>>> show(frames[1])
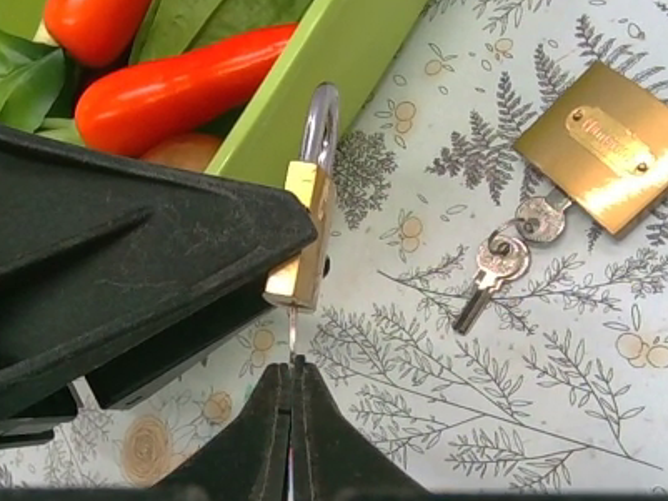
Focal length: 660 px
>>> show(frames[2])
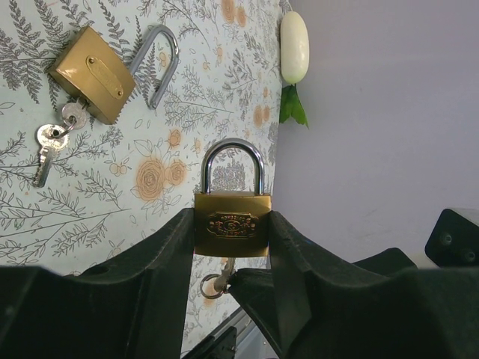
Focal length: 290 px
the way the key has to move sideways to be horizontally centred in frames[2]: right.
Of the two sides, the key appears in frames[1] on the right.
